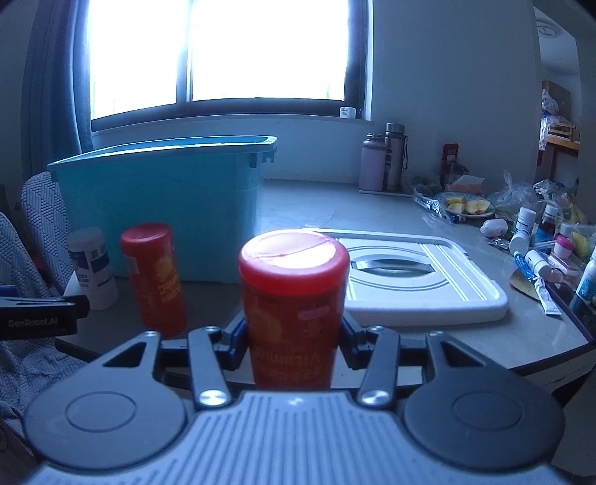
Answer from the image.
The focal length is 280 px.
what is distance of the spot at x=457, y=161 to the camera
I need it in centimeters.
about 89.7 centimeters
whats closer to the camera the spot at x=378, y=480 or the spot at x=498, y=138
the spot at x=378, y=480
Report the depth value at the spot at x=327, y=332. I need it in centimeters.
about 10.3 centimeters
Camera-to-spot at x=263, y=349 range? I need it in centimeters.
about 10.6 centimeters
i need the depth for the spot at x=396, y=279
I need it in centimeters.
about 35.9 centimeters
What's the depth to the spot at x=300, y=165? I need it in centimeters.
about 97.2 centimeters
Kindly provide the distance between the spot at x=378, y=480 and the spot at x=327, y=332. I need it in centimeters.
about 7.1 centimeters
